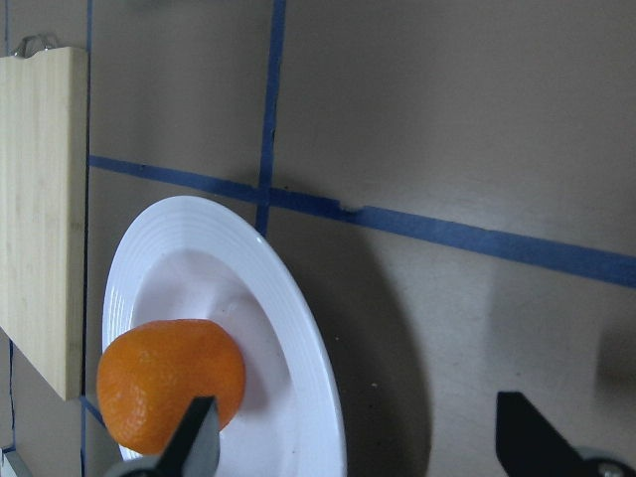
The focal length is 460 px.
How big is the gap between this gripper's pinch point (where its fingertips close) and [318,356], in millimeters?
31

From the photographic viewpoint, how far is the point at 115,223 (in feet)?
1.248

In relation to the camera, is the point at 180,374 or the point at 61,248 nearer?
the point at 180,374

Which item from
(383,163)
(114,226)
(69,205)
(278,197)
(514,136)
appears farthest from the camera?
(69,205)

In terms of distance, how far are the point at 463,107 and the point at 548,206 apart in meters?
0.049

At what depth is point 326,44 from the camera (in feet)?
0.722

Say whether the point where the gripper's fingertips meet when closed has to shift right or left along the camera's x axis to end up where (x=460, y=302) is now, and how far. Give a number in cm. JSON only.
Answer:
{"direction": "right", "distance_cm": 4.4}

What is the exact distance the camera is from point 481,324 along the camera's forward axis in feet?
0.587

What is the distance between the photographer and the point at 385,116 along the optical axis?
0.661 ft

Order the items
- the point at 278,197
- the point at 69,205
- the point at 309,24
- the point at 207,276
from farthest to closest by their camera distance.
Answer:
the point at 69,205
the point at 207,276
the point at 278,197
the point at 309,24

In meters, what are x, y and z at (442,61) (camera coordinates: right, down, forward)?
(0.048, -0.070, 0.183)

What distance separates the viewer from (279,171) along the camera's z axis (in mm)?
246

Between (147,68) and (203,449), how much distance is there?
28.4 cm

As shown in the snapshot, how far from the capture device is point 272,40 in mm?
244

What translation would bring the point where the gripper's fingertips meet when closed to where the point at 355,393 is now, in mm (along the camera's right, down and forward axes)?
(5, 16, 61)

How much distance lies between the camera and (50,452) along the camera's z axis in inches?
20.93

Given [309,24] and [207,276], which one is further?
[207,276]

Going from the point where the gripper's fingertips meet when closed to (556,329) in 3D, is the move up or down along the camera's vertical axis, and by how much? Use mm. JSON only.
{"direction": "up", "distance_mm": 26}

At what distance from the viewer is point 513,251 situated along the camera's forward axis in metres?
0.169

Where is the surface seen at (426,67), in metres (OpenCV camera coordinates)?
(0.043, -0.069, 0.187)

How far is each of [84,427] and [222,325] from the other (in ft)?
0.906

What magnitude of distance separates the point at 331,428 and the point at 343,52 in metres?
0.165

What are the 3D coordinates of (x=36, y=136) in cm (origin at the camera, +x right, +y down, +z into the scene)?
(-27.8, -10.0, 45.2)

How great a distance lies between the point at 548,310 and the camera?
0.163 meters

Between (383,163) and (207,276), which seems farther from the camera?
(207,276)

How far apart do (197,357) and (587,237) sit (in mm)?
184

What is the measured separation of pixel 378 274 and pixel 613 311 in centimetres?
9.1
